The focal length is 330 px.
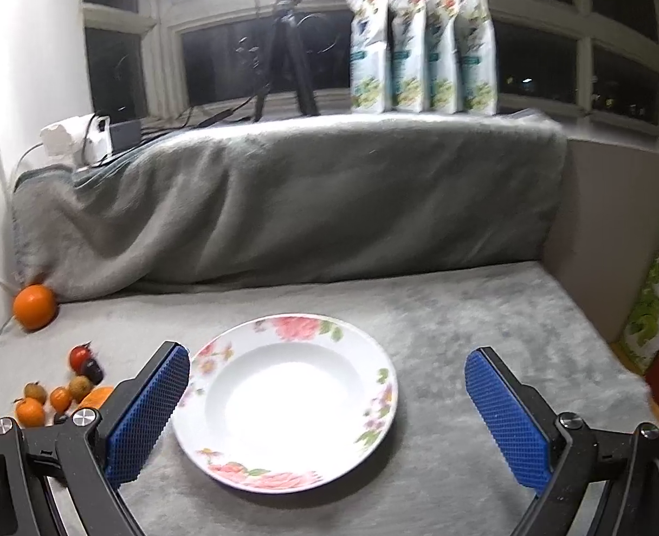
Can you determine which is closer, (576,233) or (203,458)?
(203,458)

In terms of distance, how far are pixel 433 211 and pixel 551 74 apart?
1.148m

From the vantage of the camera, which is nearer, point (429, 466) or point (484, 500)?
point (484, 500)

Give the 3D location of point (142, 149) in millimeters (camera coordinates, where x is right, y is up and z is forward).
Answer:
(-231, 144, 346)

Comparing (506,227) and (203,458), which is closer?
(203,458)

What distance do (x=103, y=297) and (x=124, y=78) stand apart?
80.7 cm

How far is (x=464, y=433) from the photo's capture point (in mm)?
222

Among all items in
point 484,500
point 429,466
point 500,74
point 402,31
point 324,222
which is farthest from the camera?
point 500,74

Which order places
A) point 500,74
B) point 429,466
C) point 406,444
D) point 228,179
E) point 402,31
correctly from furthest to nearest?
1. point 500,74
2. point 402,31
3. point 228,179
4. point 406,444
5. point 429,466

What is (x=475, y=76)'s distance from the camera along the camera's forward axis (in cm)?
45.1

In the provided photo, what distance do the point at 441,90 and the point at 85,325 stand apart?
64.5cm

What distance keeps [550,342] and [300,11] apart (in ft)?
3.674

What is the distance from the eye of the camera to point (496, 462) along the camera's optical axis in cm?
19.2

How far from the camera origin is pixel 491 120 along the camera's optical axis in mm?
344

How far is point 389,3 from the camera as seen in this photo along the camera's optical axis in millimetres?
430

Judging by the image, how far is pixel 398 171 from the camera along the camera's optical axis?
0.357 m

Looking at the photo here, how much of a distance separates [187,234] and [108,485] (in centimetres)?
36.5

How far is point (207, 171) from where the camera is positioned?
0.348 meters

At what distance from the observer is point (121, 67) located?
750mm

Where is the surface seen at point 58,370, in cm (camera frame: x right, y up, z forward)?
(-32.4, -12.9, 29.0)

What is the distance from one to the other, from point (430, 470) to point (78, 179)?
0.475 m

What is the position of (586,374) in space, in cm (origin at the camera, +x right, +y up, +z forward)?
(24.9, -10.6, 24.0)

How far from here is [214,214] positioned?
372 millimetres
